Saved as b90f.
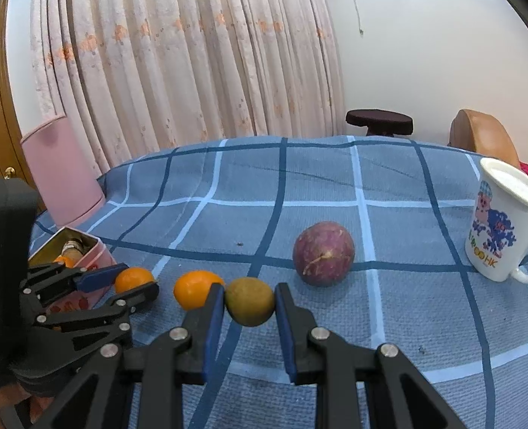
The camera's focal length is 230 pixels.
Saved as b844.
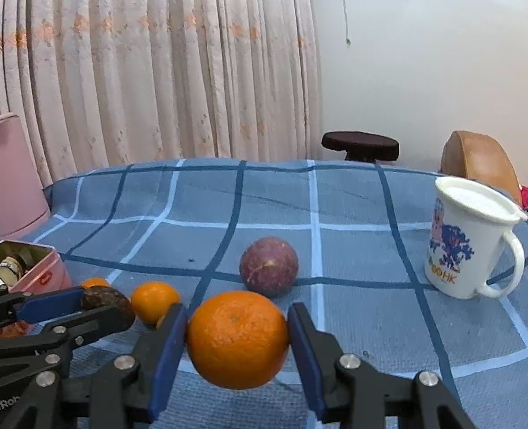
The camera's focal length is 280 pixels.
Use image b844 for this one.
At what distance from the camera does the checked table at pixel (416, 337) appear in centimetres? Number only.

17.9

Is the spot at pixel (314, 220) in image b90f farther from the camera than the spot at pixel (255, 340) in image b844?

yes

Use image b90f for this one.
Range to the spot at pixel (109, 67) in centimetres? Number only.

75.2

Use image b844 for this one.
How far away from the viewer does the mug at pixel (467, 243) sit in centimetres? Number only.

19.1

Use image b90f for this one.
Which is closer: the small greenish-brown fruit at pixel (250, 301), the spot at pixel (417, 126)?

small greenish-brown fruit at pixel (250, 301)

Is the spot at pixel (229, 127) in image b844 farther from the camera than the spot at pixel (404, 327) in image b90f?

yes

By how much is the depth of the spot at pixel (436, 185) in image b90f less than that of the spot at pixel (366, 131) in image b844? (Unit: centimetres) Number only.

208.6

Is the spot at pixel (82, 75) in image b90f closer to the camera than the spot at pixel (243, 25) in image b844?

yes

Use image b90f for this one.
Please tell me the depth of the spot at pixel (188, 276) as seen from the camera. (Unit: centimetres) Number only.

16.9

